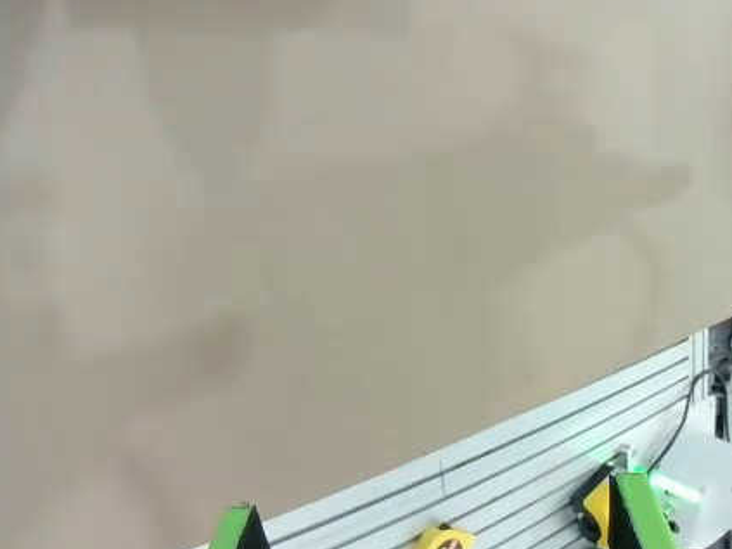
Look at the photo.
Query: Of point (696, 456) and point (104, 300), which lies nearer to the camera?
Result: Point (104, 300).
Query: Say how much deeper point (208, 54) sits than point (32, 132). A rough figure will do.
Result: 45 mm.
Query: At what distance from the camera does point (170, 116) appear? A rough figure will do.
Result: 323 mm.
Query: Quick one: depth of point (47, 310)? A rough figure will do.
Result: 296 mm.
